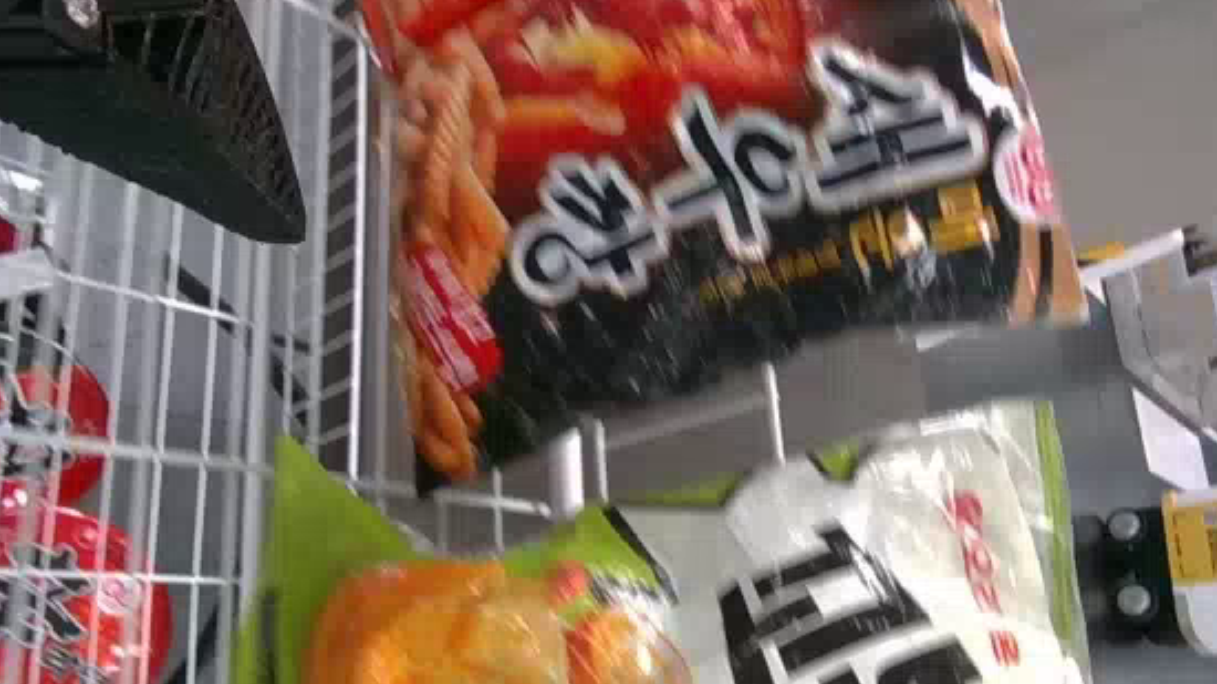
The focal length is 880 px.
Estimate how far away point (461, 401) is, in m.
0.27
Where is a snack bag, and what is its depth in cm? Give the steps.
Position in the image: (687, 160)
Edges: (393, 213), (1030, 110)
Size in pixels = √((1030 − 393)² + (213 − 110)²) = 645 px
Physical size ≈ 19.0 cm
Depth = focal length × physical size ÷ size in pixels = 880 × 19.0 ÷ 645 = 25.9 cm
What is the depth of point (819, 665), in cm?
20.0
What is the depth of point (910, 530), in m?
0.22
